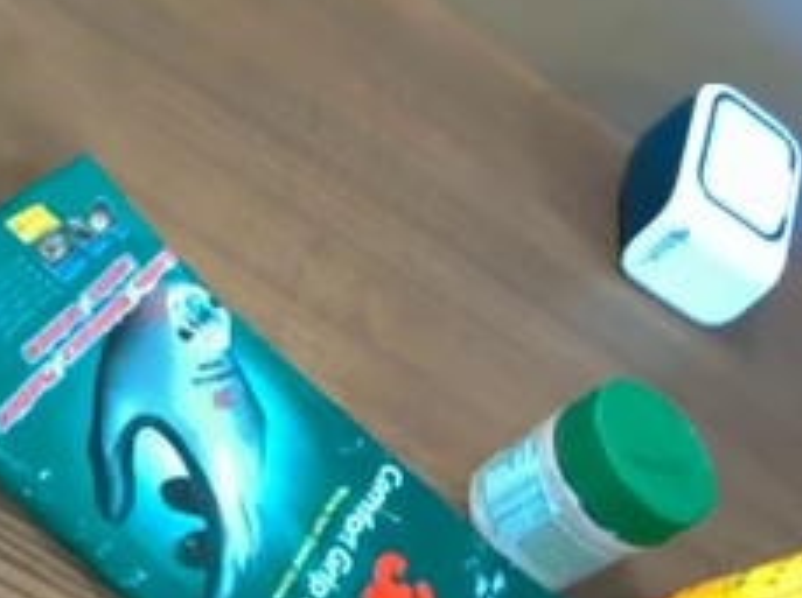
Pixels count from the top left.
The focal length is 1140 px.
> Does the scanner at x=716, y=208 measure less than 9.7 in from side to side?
Yes.
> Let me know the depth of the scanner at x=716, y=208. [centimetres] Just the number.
66.7
